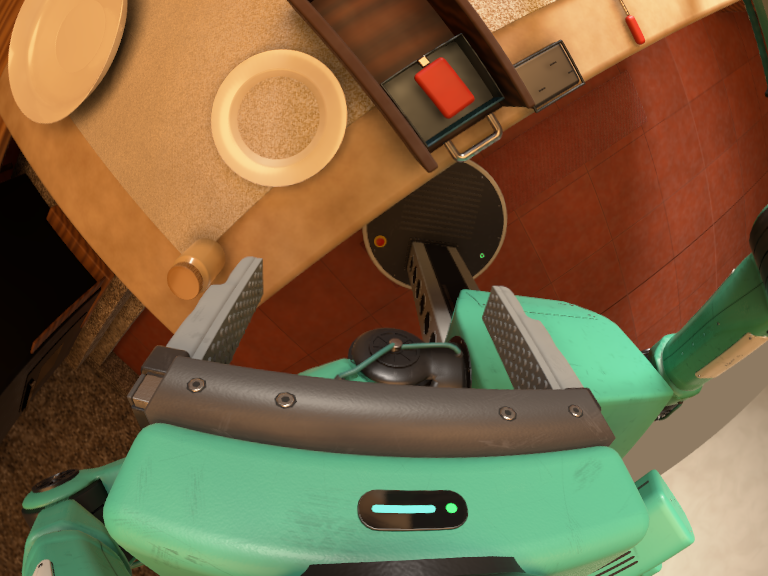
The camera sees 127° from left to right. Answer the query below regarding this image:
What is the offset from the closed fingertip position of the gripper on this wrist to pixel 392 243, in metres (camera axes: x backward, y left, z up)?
(-1.161, -0.036, 0.172)

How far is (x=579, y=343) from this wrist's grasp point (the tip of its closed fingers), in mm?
408

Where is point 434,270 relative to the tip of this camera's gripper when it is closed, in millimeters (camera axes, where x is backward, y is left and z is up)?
(-932, -164, 57)

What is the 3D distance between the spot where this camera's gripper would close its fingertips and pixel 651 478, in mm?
322

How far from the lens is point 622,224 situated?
159.3 centimetres

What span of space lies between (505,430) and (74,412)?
2.512 metres

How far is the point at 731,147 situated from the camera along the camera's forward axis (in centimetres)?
131.7

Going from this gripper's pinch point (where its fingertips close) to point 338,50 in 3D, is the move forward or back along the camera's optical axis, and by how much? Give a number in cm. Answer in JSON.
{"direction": "forward", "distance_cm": 23.5}

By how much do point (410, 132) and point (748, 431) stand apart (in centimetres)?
633.8

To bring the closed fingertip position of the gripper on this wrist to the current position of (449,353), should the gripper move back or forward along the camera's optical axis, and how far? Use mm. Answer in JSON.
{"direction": "forward", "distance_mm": 247}

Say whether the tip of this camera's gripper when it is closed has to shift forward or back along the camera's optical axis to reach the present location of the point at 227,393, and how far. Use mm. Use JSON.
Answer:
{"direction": "back", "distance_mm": 98}

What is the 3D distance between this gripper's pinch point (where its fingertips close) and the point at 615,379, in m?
0.393

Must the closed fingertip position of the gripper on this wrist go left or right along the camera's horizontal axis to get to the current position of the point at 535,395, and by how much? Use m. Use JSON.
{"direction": "right", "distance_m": 0.042}

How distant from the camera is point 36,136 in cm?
49.3

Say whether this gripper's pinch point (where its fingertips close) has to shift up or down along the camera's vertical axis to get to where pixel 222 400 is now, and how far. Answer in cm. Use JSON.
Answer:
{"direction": "down", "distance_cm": 2.3}

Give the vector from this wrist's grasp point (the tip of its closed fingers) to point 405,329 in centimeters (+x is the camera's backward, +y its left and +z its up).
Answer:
(-169.3, -11.9, -22.4)

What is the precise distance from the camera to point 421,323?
100.0 cm

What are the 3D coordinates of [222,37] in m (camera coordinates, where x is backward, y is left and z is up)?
(-0.470, 0.297, 0.461)

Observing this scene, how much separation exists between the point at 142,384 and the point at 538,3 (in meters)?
0.769

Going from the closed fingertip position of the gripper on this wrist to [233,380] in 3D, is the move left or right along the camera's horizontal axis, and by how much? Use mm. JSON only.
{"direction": "left", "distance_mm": 31}
